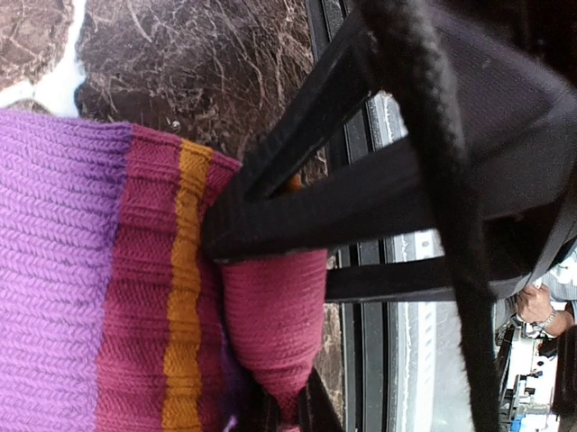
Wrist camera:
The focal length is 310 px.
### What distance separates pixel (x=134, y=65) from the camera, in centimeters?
That's 8.0 centimeters.

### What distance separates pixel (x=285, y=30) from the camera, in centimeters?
That's 13.3 centimeters.

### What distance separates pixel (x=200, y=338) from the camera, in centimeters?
That's 7.5 centimeters.

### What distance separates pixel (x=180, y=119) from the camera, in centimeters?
That's 9.1 centimeters.

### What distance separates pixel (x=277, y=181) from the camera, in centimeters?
That's 7.6 centimeters.

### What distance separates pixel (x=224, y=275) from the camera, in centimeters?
That's 8.2 centimeters.

